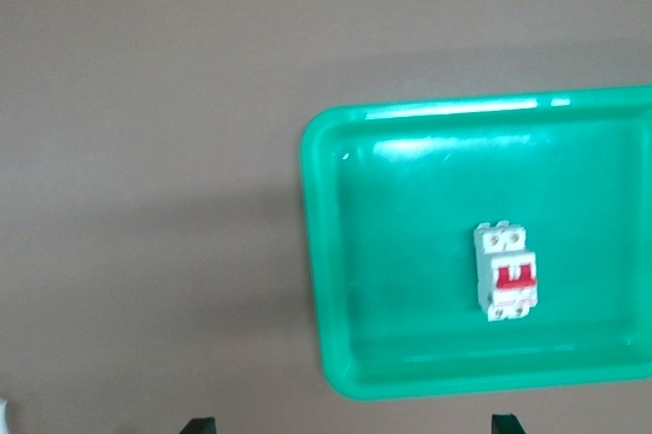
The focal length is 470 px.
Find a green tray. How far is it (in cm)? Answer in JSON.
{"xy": [589, 166], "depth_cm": 41.9}
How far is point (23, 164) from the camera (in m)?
0.411
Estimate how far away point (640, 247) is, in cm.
43.4
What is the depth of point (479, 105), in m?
0.379
